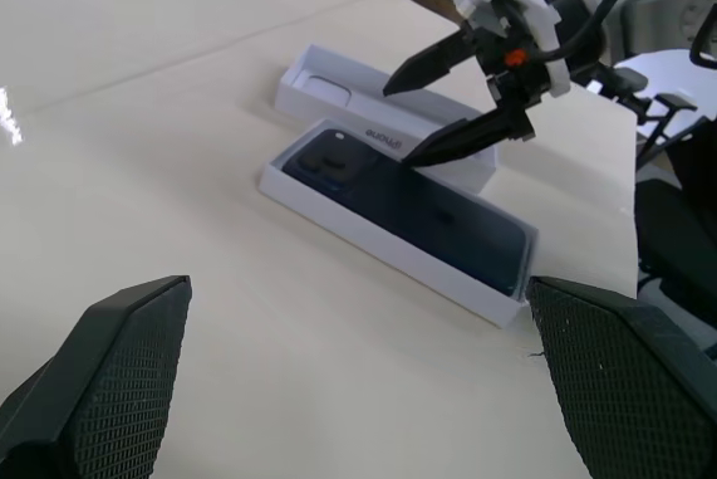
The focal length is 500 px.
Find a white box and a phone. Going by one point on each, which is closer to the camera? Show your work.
White box: pixel (328, 86), depth: about 40.1 cm
Phone: pixel (486, 259), depth: about 28.2 cm
Compare the depths: 28.2 < 40.1
Closer: phone
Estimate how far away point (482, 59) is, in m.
0.297
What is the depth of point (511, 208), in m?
0.372
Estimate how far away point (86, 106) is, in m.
0.295
